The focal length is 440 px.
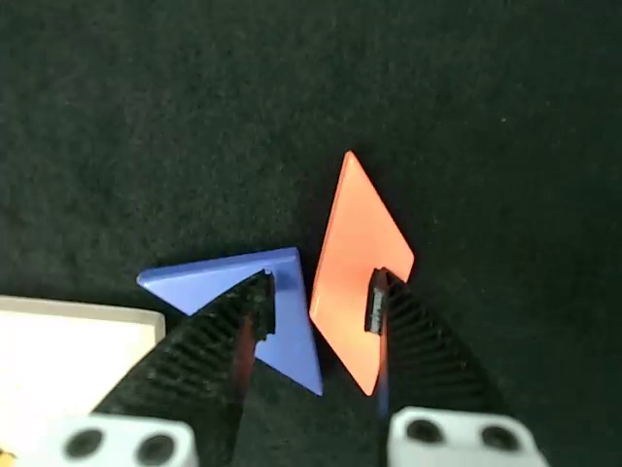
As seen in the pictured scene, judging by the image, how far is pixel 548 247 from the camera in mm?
131

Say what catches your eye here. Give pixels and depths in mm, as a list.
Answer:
- flat orange parallelogram [360, 253]: 126 mm

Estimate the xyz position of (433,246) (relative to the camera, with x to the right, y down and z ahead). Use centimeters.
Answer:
(3.9, 0.6, 13.2)

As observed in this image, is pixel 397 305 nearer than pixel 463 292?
Yes

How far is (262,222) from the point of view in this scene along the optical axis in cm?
13.1

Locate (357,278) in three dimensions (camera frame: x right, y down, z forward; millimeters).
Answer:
(15, 15, 128)

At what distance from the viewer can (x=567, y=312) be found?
138mm

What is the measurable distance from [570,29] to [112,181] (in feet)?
0.43

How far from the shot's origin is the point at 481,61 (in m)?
0.12

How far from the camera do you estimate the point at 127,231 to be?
13.4 centimetres

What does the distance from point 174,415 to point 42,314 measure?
0.278ft

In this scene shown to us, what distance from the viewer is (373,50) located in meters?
0.12

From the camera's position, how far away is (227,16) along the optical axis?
0.12m

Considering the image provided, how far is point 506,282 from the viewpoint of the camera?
13.5 centimetres

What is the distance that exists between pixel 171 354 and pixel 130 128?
2.58 inches

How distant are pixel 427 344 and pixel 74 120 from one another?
4.35 inches

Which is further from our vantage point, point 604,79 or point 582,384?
point 582,384
